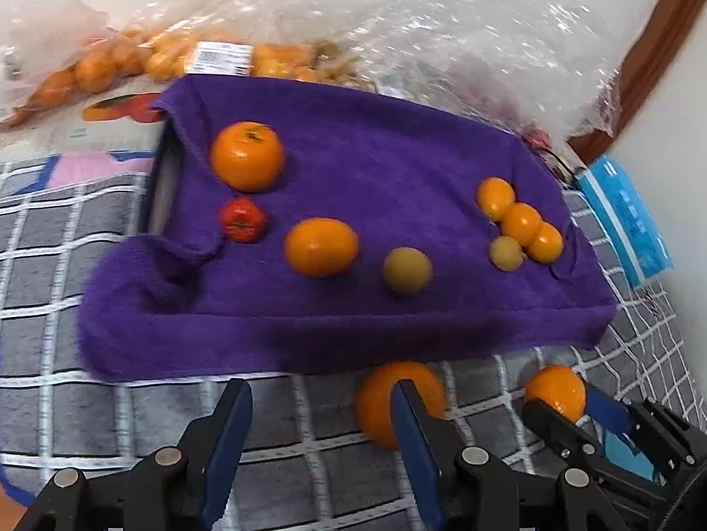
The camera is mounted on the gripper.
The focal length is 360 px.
[request] Panning a tight window horizontally from the small red fruit at 241,219 toward the yellow-green fruit at 409,269: is that a pan to the right or left?
1: left
2: right
[reply] 2
[request] Which piece, right or left, would the yellow-green fruit at 409,269 land in if the picture were sliced top to bottom at a point between the small red fruit at 241,219 and the yellow-green fruit at 409,269?
1: left
2: right
[reply] 2
[request] If you stood behind the camera looking the way it points, which hand would be on the side of the purple towel at 189,300: right or left?
1: left
2: right
[reply] 1
